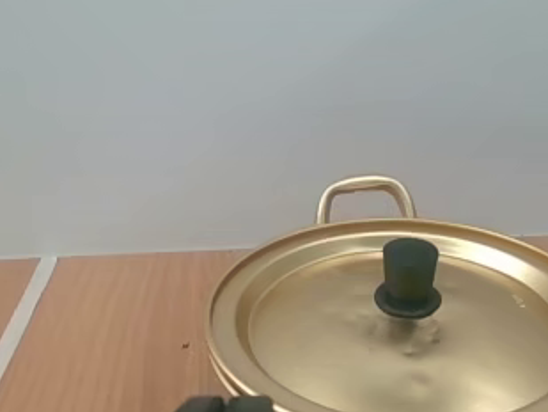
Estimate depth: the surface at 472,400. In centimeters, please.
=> The depth is 23.5 centimeters.
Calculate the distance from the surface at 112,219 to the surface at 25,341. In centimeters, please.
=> The distance is about 11.5 centimeters.
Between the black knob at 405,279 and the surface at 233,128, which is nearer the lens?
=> Looks like the black knob at 405,279.
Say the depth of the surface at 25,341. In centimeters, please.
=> About 40.8 centimeters from the camera.
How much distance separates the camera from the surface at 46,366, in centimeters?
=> That's 38.4 centimeters.
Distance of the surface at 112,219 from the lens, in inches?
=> Approximately 19.4 inches.
